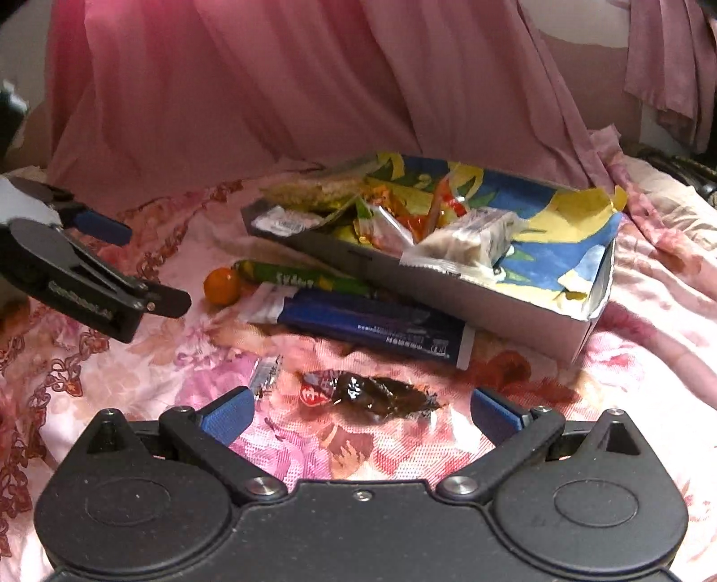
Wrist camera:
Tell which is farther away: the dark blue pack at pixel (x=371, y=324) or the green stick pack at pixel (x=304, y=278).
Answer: Depth comparison of the dark blue pack at pixel (x=371, y=324) and the green stick pack at pixel (x=304, y=278): the farther is the green stick pack.
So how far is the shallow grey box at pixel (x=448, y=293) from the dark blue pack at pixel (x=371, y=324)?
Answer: Taking depth into account, the shallow grey box at pixel (x=448, y=293) and the dark blue pack at pixel (x=371, y=324) are 0.056 m apart.
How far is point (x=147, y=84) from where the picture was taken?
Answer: The z-distance from the camera to point (x=147, y=84) is 0.459 m.
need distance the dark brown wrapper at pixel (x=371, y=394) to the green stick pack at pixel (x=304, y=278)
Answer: Measured point to point, the dark brown wrapper at pixel (x=371, y=394) and the green stick pack at pixel (x=304, y=278) are 0.119 m apart.
